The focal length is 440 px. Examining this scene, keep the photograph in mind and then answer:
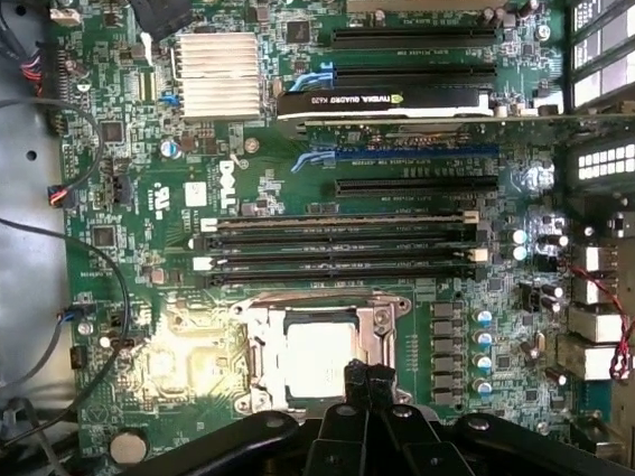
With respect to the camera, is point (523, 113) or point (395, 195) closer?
point (523, 113)

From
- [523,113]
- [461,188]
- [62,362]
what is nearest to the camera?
[523,113]

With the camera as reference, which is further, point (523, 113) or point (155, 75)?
point (155, 75)

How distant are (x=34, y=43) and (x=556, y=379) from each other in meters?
0.35

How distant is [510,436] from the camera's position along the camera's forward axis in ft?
0.30

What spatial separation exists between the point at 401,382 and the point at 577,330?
0.337 feet

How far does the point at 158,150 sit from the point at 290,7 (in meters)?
0.11

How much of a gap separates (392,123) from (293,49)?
0.328 ft

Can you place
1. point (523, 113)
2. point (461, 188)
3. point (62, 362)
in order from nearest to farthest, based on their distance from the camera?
1. point (523, 113)
2. point (461, 188)
3. point (62, 362)

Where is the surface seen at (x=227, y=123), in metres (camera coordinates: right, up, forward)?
(-0.050, 0.063, 0.248)

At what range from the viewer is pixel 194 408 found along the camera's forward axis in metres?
0.26

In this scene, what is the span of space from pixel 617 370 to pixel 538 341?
0.04 meters

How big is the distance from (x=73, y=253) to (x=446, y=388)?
0.741 feet

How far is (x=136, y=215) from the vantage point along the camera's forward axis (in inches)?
9.88

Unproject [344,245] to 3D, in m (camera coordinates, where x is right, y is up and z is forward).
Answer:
(0.015, -0.005, 0.249)

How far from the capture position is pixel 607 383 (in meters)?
0.24

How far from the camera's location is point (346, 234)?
0.25 metres

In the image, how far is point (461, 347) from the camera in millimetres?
251

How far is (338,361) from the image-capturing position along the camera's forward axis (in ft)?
0.80

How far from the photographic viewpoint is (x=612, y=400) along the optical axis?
236 mm

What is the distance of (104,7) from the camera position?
0.808 feet

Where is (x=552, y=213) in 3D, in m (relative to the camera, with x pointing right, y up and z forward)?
(0.135, 0.014, 0.248)

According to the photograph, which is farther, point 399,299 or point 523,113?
point 399,299
